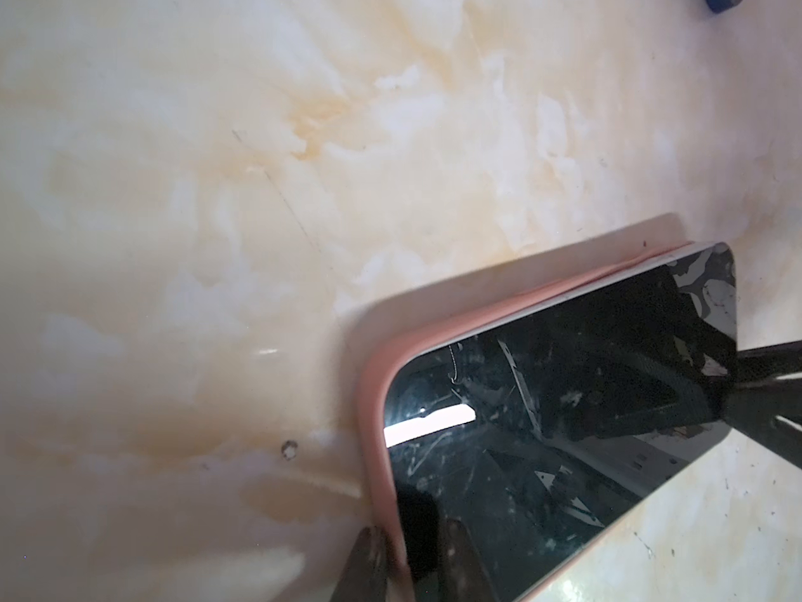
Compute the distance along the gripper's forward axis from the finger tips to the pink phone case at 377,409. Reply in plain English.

Ignoring sideways offset, the pink phone case at 377,409 is ahead of the fingertips along the tool axis by 0.009 m.

